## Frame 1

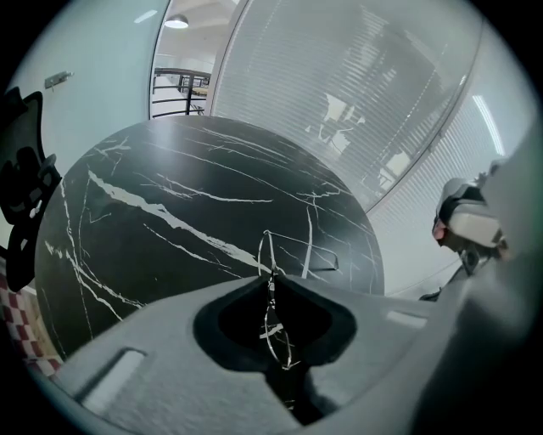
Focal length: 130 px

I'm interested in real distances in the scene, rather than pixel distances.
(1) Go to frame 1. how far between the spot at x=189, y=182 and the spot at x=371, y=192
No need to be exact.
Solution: Around 787 mm.
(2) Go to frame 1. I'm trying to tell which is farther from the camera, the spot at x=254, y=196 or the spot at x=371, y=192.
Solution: The spot at x=371, y=192.
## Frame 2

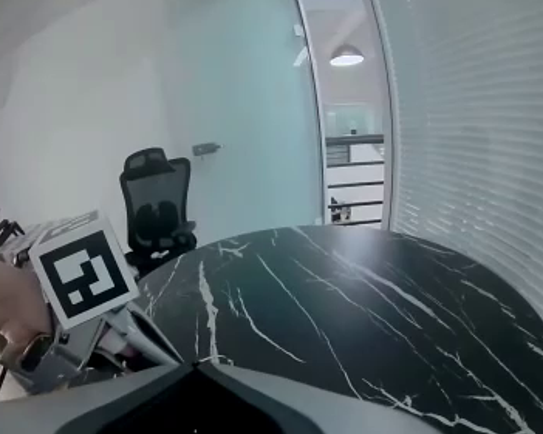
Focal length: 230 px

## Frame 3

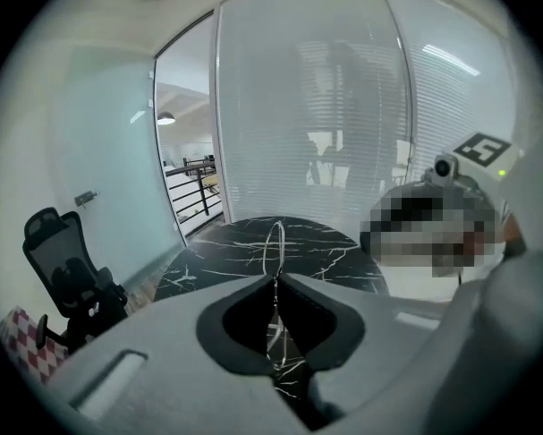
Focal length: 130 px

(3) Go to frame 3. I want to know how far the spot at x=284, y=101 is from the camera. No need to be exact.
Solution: Around 563 mm.
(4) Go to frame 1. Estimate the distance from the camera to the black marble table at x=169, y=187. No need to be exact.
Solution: Around 166 mm.
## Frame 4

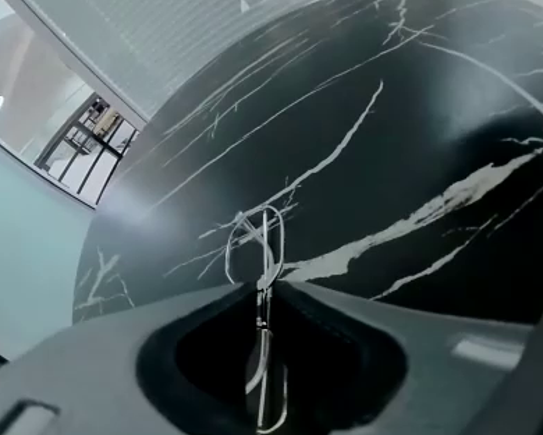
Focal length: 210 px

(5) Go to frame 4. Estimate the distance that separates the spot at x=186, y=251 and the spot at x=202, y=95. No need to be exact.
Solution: Around 298 mm.
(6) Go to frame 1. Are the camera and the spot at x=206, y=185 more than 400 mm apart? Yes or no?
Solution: No.
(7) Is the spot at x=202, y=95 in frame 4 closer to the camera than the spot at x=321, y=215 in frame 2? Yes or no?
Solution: Yes.
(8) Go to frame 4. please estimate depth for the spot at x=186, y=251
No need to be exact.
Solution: Around 172 mm.
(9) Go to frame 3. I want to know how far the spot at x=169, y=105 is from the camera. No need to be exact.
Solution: Around 1992 mm.
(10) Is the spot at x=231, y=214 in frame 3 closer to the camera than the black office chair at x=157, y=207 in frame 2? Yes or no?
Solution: Yes.
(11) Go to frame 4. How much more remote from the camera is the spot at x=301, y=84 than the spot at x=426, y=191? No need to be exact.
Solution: Around 97 mm.
